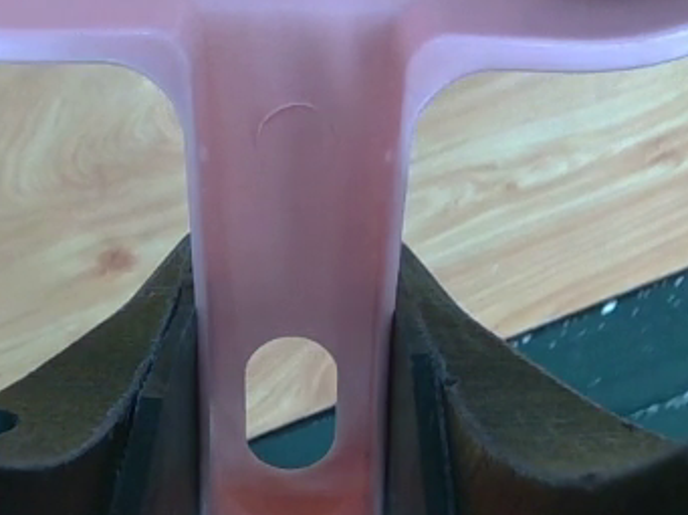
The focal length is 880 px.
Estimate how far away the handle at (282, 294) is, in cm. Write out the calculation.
Actual size ≈ 2.4 cm
Edge pixels: (198, 294), (392, 294)
Size in pixels = 392 − 198 = 194 px
Depth = focal length × actual size / size in pixels = 880 × 2.4 / 194 = 10.9 cm
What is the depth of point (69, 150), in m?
0.391
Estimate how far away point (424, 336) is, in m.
0.101
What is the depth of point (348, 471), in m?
0.119
